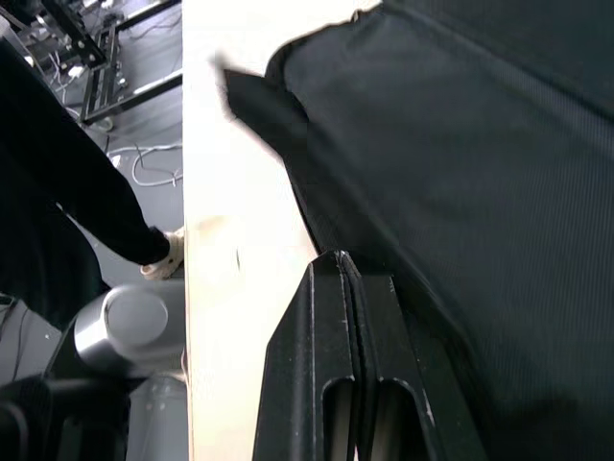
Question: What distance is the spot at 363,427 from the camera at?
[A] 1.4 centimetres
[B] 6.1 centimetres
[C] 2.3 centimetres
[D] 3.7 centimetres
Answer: B

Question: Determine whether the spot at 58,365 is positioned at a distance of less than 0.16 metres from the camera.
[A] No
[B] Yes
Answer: A

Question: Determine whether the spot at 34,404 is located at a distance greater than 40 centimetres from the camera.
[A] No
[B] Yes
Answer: A

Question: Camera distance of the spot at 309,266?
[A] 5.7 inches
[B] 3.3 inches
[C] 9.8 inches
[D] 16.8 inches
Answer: B

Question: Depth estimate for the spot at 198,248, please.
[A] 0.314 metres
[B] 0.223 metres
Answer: B

